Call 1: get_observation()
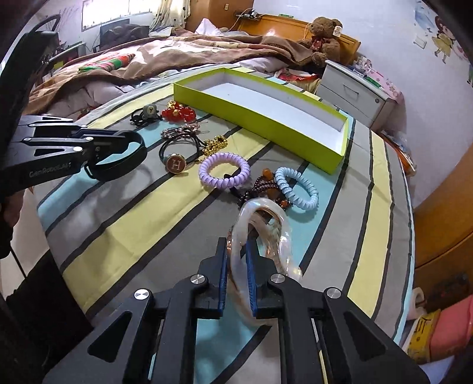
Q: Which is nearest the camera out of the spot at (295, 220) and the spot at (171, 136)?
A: the spot at (295, 220)
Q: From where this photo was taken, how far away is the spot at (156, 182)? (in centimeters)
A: 17.1 centimetres
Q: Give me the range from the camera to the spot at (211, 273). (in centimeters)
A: 8.4 centimetres
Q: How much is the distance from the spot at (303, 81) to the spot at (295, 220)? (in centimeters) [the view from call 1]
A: 101.6 centimetres
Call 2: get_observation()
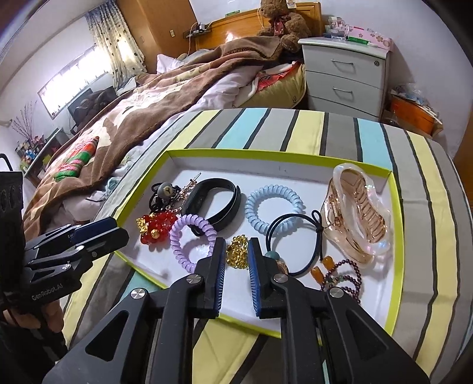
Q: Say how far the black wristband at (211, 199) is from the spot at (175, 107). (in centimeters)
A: 57.2 centimetres
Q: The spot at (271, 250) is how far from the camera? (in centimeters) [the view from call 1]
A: 12.9 centimetres
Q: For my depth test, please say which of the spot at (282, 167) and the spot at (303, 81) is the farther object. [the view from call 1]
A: the spot at (303, 81)
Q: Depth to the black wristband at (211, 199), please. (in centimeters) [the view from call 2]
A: 20.3 centimetres
